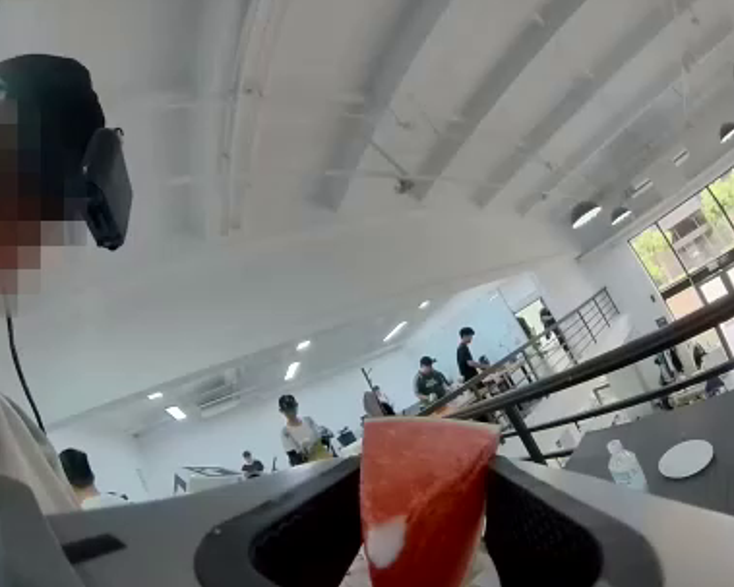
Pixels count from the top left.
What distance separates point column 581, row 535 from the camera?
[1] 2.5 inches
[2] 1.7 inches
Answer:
[2]
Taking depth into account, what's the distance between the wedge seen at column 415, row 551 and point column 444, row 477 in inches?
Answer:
0.9 inches
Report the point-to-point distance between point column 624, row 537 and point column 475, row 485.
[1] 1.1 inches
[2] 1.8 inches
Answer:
[2]
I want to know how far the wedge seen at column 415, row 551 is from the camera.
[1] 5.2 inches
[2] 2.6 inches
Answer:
[2]
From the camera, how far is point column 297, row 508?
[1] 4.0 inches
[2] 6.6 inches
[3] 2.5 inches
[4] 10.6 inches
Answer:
[3]
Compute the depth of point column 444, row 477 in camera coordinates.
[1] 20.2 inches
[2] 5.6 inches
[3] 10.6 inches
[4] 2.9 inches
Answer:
[4]
